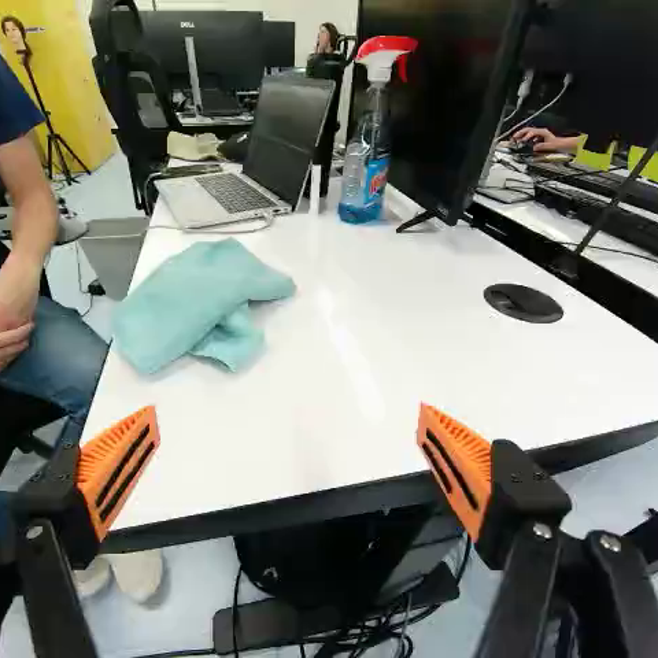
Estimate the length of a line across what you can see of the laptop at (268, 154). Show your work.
True span ≈ 34.1 cm
Edges: (192, 228), (333, 92)
Span in pixels = √((333 - 192)² + (228 - 92)²) = 196 px
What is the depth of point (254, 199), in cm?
68.5
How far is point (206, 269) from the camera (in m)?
0.41
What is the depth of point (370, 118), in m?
0.54
